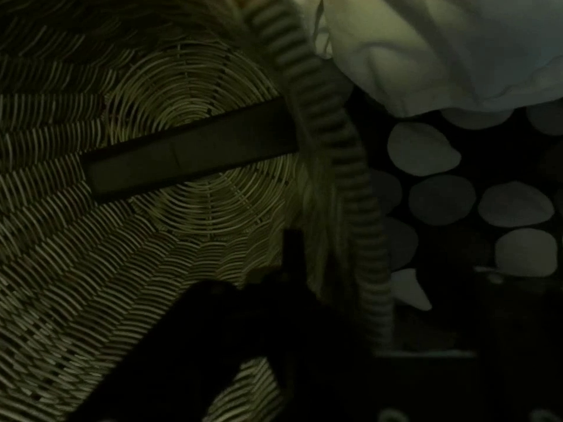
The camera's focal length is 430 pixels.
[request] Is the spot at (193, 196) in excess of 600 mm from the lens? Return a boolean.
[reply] false
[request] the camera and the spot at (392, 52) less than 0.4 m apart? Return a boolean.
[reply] true
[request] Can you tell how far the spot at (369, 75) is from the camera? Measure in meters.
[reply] ~0.303 m
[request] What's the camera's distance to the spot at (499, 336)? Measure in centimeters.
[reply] ~9.3 cm
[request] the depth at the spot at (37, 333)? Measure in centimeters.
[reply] ~29.5 cm
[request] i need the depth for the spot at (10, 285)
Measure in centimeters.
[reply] ~30.0 cm
